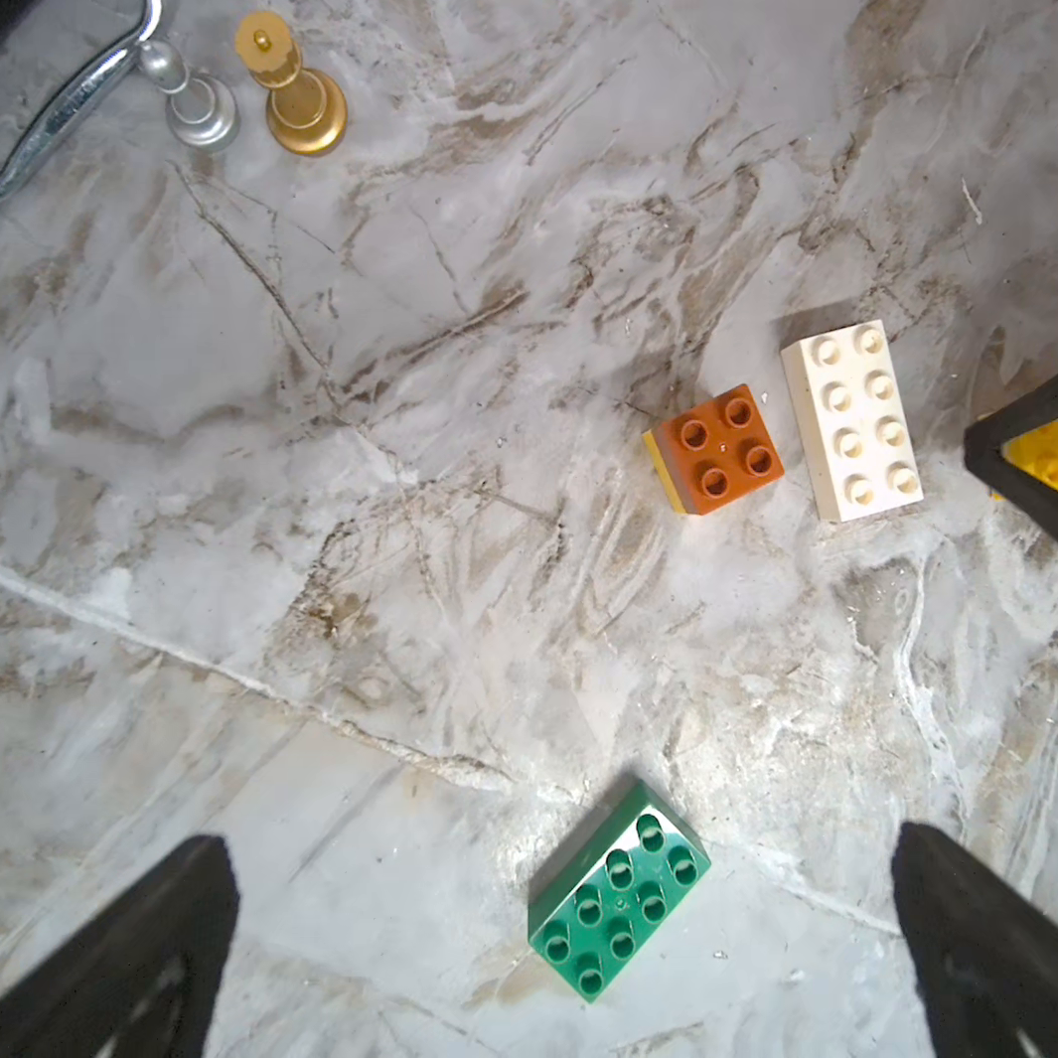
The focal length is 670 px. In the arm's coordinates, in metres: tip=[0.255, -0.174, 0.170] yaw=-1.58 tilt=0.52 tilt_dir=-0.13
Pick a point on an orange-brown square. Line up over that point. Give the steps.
Orange-brown square: at (721, 454)
Where the gripper would land: (536, 647)
Offset right in the picture ~ 0.060 m
Offset up in the picture ~ 0.066 m
Picture right, in the arm's axes = (cos(yaw), sin(yaw)) = (cos(-1.58), sin(-1.58)) = (-0.009, -1.000)
Picture up, in the arm's axes = (-sin(yaw), cos(yaw)) = (1.000, -0.009)
Move = offset right * picture right + offset up * picture up = 0.060 * (-0.009, -1.000) + 0.066 * (1.000, -0.009) = (0.065, -0.061) m
Goal = tip + move = (0.255, -0.174) + (0.065, -0.061) = (0.320, -0.235) m
Length of the move = sqrt(0.065**2 + (-0.061)**2) = 0.089 m
Lined up already (within 0.02 m)? 0.089 >= 0.02, so no
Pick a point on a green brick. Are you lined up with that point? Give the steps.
Green brick: at (618, 899)
Where the gripper would land: (536, 647)
Offset right in the picture ~ 0.029 m
Offset up in the picture ~ -0.081 m
Picture right, in the arm's axes = (cos(yaw), sin(yaw)) = (cos(-1.58), sin(-1.58)) = (-0.009, -1.000)
Picture up, in the arm's axes = (-sin(yaw), cos(yaw)) = (1.000, -0.009)
Move = offset right * picture right + offset up * picture up = 0.029 * (-0.009, -1.000) + (-0.081) * (1.000, -0.009) = (-0.081, -0.028) m
Goal = tip + move = (0.255, -0.174) + (-0.081, -0.028) = (0.174, -0.202) m
Length of the move = sqrt((-0.081)**2 + (-0.028)**2) = 0.086 m
Lined up (within 0.02 m)? 0.086 >= 0.02, so no
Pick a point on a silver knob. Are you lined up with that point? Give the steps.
Silver knob: at (198, 106)
Where the gripper would land: (536, 647)
Offset right in the picture ~ -0.121 m
Offset up in the picture ~ 0.185 m
Picture right, in the arm's axes = (cos(yaw), sin(yaw)) = (cos(-1.58), sin(-1.58)) = (-0.009, -1.000)
Picture up, in the arm's axes = (-sin(yaw), cos(yaw)) = (1.000, -0.009)
Move = offset right * picture right + offset up * picture up = -0.121 * (-0.009, -1.000) + 0.185 * (1.000, -0.009) = (0.186, 0.119) m
Goal = tip + move = (0.255, -0.174) + (0.186, 0.119) = (0.441, -0.055) m
Length of the move = sqrt(0.186**2 + 0.119**2) = 0.221 m
Lined up (within 0.02 m)? 0.221 >= 0.02, so no
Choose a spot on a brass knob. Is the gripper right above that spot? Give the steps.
Brass knob: at (296, 85)
Where the gripper would land: (536, 647)
Offset right in the picture ~ -0.083 m
Offset up in the picture ~ 0.187 m
Picture right, in the arm's axes = (cos(yaw), sin(yaw)) = (cos(-1.58), sin(-1.58)) = (-0.009, -1.000)
Picture up, in the arm's axes = (-sin(yaw), cos(yaw)) = (1.000, -0.009)
Move = offset right * picture right + offset up * picture up = -0.083 * (-0.009, -1.000) + 0.187 * (1.000, -0.009) = (0.188, 0.081) m
Goal = tip + move = (0.255, -0.174) + (0.188, 0.081) = (0.443, -0.093) m
Length of the move = sqrt(0.188**2 + 0.081**2) = 0.205 m
Lined up (within 0.02 m)? 0.205 >= 0.02, so no
